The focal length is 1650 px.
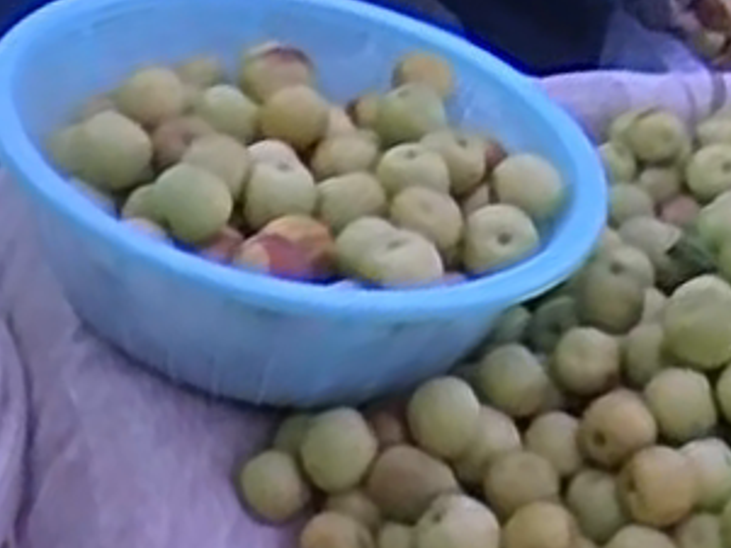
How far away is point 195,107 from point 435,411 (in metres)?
0.18

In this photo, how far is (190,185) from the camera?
0.68 m

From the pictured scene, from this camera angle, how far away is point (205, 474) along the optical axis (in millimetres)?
670

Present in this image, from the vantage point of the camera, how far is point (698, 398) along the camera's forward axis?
696 millimetres

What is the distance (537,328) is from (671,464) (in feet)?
0.41

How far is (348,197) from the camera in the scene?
722 mm

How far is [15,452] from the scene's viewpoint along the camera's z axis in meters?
0.72

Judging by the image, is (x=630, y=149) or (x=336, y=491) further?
(x=630, y=149)

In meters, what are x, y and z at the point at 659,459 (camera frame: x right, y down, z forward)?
(0.115, 0.073, 0.660)

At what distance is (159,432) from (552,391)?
0.551ft

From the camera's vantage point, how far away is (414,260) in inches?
25.90

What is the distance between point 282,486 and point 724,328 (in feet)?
0.64

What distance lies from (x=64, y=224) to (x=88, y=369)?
3.28 inches

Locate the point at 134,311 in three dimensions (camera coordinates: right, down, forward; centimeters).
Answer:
(-9.4, 1.5, 67.2)

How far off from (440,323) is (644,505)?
10.6 centimetres

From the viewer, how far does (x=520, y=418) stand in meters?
0.71

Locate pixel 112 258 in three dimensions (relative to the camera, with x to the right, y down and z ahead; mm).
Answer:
(-101, -6, 653)

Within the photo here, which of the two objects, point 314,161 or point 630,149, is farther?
point 630,149

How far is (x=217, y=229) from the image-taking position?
0.68 m

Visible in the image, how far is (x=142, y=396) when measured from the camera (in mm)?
698
